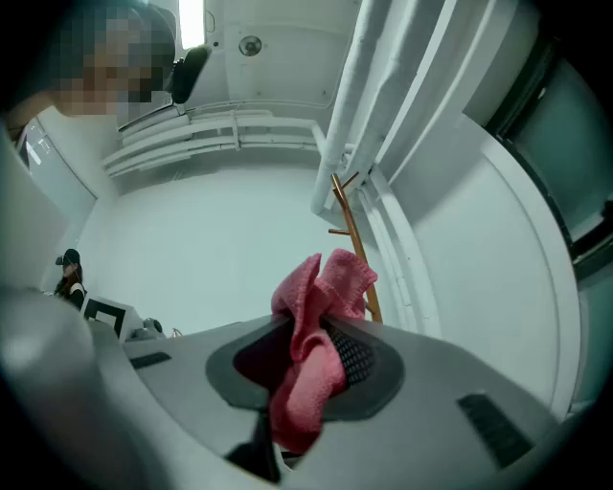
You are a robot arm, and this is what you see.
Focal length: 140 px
- Identify whichever of the spot at pixel (312, 222) and the spot at pixel (246, 274) lies farther from the camera.
A: the spot at pixel (312, 222)
B: the spot at pixel (246, 274)
- A: the spot at pixel (312, 222)
- Report the point-to-point distance between the spot at pixel (387, 259) and the spot at pixel (345, 248).
A: 14.8 inches
B: 21.0 inches
- A: 14.8 inches
- Please compare the spot at pixel (345, 248) and the spot at pixel (355, 169) and say which is nearer to the camera.
A: the spot at pixel (355, 169)
B: the spot at pixel (345, 248)
- A: the spot at pixel (355, 169)
- Camera distance of the spot at pixel (286, 178)?
A: 53.8 inches
B: 37.2 inches
C: 25.7 inches
- A: 53.8 inches
